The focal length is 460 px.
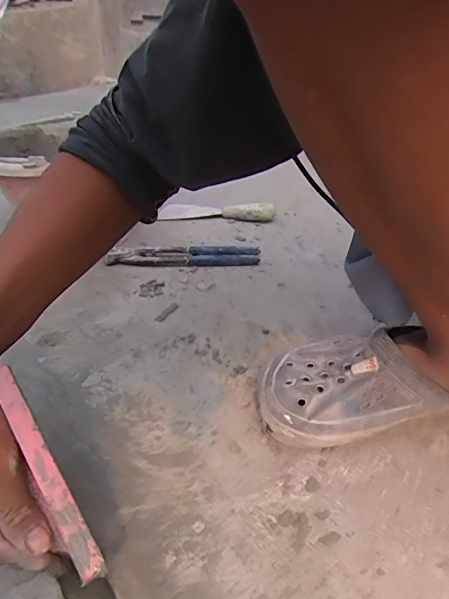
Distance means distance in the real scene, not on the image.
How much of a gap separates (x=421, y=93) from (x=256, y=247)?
0.53 m

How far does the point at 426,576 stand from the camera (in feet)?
1.02

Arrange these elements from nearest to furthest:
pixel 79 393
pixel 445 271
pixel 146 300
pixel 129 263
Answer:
pixel 445 271 < pixel 79 393 < pixel 146 300 < pixel 129 263

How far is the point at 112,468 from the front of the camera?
1.288ft

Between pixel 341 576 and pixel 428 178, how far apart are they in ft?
0.88

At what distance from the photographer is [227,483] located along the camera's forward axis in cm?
37.6

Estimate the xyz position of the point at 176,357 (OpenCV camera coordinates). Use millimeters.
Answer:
(-54, 64, 509)

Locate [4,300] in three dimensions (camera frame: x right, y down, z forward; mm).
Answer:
(-153, 1, 318)

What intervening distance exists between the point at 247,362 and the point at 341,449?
0.14m

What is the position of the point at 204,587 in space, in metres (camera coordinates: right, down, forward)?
(-0.013, 0.196, 0.311)

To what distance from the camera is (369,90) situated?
0.17 m

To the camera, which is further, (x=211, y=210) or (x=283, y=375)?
(x=211, y=210)

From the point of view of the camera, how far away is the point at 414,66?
16.5cm

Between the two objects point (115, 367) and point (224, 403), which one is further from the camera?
point (115, 367)

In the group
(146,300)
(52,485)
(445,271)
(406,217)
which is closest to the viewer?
(406,217)

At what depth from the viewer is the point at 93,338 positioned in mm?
541

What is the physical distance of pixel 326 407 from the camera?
38.5 cm

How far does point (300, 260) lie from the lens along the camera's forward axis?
674mm

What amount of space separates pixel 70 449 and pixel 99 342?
0.515ft

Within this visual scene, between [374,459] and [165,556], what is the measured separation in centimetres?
18.6

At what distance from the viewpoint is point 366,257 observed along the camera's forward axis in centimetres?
37.7

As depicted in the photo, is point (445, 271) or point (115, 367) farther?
point (115, 367)

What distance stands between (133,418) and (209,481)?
0.336 feet
